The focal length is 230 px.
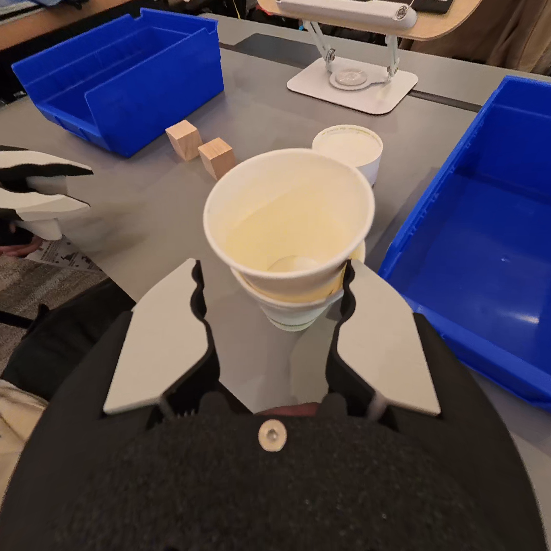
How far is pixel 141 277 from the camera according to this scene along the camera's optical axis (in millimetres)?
287

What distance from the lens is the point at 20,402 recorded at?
333 mm

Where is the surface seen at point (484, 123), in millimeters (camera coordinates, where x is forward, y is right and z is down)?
(287, 259, -189)

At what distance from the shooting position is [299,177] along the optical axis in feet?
0.47

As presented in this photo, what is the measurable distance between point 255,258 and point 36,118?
68.1cm

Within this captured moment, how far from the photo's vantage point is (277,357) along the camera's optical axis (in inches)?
9.10

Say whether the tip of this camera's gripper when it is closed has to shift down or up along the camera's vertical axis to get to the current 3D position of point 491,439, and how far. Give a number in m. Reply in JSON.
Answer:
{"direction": "down", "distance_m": 0.047}

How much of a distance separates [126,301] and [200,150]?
1.034 ft

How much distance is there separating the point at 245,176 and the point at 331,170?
52 millimetres

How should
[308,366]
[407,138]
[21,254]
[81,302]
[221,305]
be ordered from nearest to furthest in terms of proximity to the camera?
1. [308,366]
2. [221,305]
3. [21,254]
4. [407,138]
5. [81,302]

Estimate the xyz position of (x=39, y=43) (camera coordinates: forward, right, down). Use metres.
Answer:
(0.565, -0.577, -0.567)

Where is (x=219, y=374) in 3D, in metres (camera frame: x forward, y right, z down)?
(0.079, -0.019, 0.034)

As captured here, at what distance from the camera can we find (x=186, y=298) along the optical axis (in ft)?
0.30

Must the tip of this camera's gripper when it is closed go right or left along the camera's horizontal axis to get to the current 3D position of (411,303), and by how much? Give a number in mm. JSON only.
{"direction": "right", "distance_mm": 116}

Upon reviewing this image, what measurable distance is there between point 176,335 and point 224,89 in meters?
0.60

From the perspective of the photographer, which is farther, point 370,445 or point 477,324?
point 477,324

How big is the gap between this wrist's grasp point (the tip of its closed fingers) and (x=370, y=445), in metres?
0.11

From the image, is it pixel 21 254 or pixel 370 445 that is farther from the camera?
pixel 21 254

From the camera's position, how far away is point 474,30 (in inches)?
45.03

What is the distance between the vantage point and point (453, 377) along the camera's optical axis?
0.214 feet

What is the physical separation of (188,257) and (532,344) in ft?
1.23

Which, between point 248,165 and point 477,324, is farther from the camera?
point 477,324

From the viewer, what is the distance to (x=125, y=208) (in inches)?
13.67

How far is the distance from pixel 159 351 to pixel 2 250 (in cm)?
36.4

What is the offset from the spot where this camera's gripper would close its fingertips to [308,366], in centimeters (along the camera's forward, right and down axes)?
(8.1, 3.3, 9.8)

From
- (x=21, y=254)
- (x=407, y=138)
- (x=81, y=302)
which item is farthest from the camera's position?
(x=81, y=302)

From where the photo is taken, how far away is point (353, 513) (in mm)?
39
